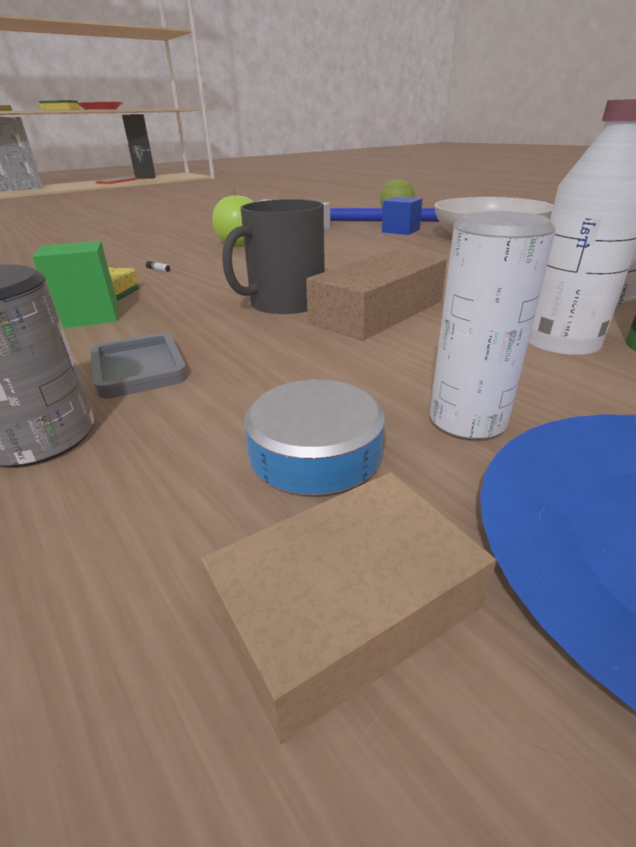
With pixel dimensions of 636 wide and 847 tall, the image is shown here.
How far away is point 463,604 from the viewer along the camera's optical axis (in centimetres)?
19.0

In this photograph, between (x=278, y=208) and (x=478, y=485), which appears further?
(x=278, y=208)

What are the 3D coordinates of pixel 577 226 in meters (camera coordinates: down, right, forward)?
(-0.156, 0.205, 0.365)

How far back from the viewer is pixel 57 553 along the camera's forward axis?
0.773 ft

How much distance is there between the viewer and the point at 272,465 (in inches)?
10.18

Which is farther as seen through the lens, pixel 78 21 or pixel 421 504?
pixel 78 21

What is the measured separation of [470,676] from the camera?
0.589 feet

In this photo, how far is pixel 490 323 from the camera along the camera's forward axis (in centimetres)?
26.0

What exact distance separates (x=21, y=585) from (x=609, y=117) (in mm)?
483

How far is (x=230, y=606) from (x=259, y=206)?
474 mm

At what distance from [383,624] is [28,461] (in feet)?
0.81

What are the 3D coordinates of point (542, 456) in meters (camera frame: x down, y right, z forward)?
(0.019, 0.133, 0.274)

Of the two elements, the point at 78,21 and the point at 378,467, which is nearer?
the point at 378,467

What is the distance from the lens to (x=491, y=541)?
0.22 m

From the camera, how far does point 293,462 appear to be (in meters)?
0.25

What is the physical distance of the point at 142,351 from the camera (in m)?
0.43

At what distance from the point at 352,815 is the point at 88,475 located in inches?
9.01
